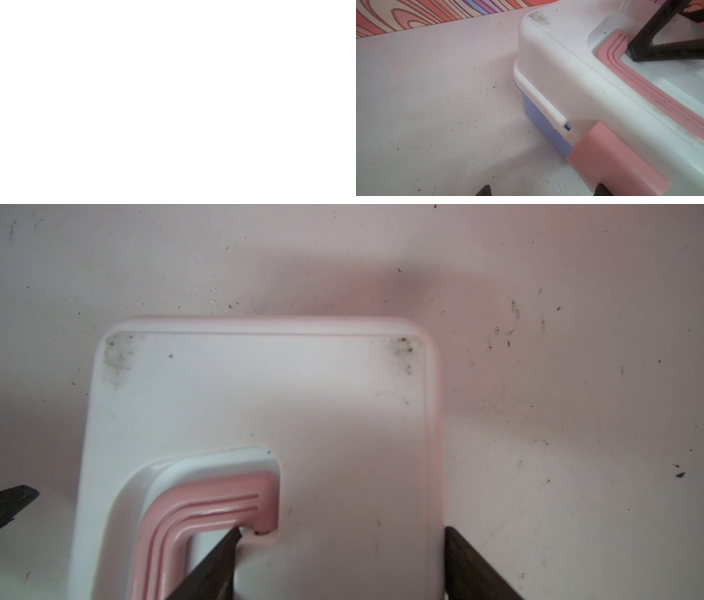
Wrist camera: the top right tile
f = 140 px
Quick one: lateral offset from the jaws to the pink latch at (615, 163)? right 1.7 inches
